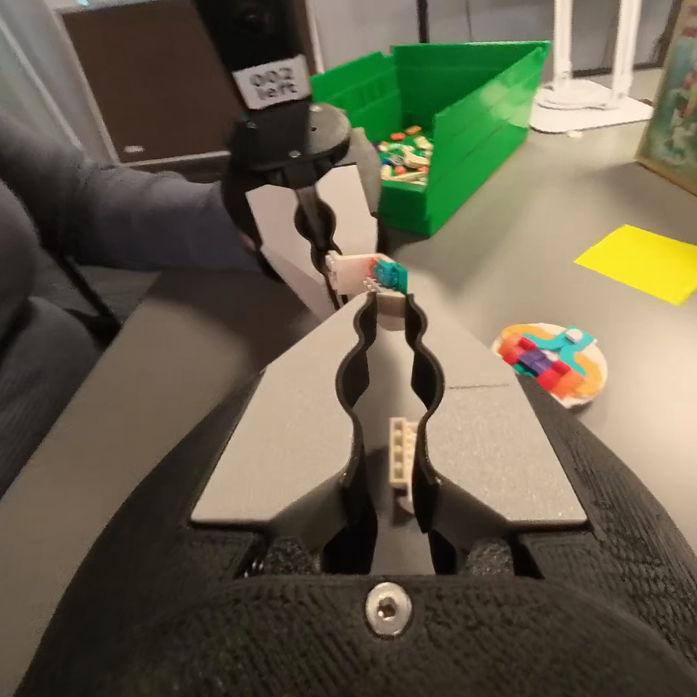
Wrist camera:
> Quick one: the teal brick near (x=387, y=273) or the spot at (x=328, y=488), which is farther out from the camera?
The teal brick near (x=387, y=273)
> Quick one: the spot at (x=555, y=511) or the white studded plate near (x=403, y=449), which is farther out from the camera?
The white studded plate near (x=403, y=449)
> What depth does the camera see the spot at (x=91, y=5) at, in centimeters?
239.3 cm
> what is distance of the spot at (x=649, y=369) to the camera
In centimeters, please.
21.3 cm
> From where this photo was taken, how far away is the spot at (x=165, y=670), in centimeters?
4.9 cm
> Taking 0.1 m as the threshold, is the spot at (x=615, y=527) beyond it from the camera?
No
